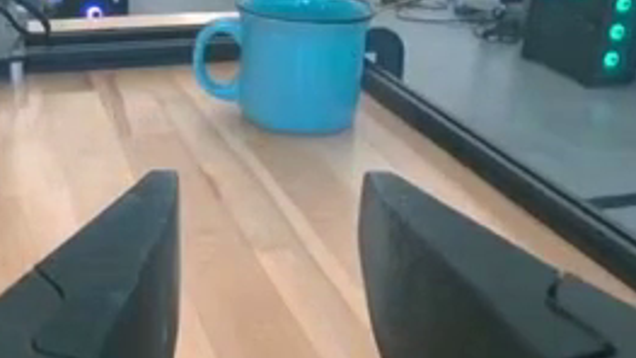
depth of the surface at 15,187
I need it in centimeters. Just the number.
50.9
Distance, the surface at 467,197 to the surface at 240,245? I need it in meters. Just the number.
0.177
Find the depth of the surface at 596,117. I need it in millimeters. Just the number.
3286
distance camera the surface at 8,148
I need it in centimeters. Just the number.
56.0
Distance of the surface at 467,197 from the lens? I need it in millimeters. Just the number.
567
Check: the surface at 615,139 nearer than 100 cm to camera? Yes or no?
No.
